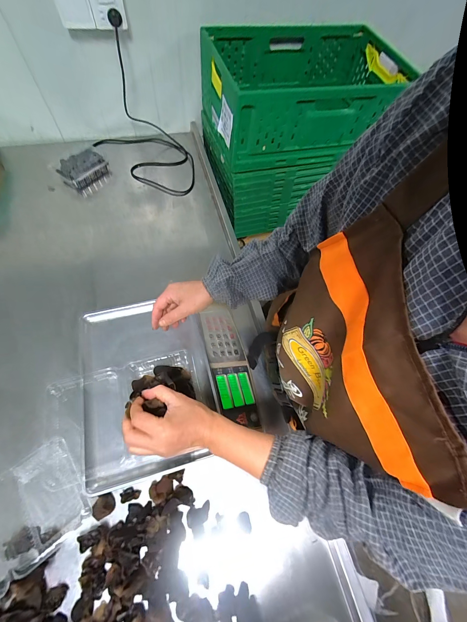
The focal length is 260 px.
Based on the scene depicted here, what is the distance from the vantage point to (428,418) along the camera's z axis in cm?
20.2

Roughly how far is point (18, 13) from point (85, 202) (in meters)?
0.479

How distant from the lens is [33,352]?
61.5 centimetres

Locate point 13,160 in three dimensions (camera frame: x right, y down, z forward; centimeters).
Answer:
(-79.2, -54.2, 92.8)

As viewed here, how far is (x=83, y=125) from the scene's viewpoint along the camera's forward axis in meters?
1.071

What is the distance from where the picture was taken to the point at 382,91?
2.426ft

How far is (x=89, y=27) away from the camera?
28.36 inches

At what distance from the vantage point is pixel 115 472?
432 mm

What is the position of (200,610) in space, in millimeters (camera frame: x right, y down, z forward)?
(-57, 518, 446)

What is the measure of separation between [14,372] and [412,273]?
2.546 feet

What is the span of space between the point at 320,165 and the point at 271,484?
3.121 feet

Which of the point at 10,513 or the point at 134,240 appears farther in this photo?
the point at 134,240

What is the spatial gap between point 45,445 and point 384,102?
1.228 metres

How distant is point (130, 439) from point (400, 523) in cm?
32.7

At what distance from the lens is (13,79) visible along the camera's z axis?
832 millimetres

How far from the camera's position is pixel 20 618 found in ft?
1.349

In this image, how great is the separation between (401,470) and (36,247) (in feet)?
3.311

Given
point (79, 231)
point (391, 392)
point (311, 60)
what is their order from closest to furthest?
point (391, 392), point (79, 231), point (311, 60)

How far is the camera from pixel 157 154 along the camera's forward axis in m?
1.021

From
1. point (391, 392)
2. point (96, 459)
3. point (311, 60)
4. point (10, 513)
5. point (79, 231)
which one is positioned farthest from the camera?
point (311, 60)

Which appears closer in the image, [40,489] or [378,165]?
[378,165]

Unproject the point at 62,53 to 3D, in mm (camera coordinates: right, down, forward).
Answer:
(-528, -797, 796)

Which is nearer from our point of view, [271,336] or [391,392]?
[391,392]
